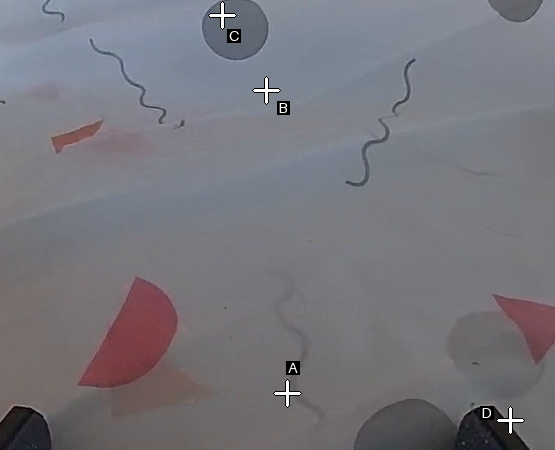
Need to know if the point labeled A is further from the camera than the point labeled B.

no

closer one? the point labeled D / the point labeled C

point labeled D

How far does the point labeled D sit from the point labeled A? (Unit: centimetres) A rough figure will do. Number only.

6

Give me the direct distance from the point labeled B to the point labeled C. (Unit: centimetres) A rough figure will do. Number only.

4

